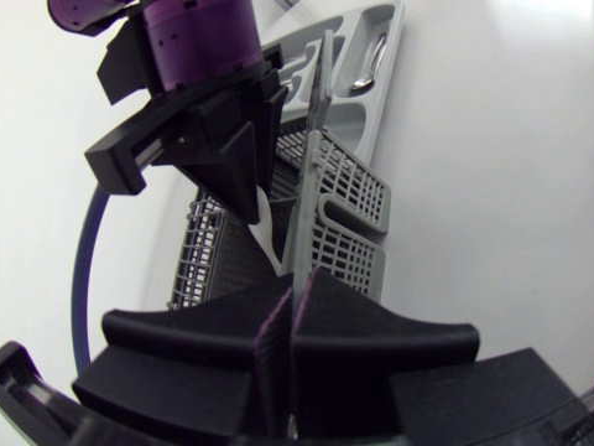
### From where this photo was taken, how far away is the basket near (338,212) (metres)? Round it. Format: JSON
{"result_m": 0.19}

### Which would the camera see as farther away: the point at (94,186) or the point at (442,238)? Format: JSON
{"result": "point at (94,186)"}

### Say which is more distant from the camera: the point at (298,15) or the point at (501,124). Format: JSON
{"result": "point at (298,15)"}

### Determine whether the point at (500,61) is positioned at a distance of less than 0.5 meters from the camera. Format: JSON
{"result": true}

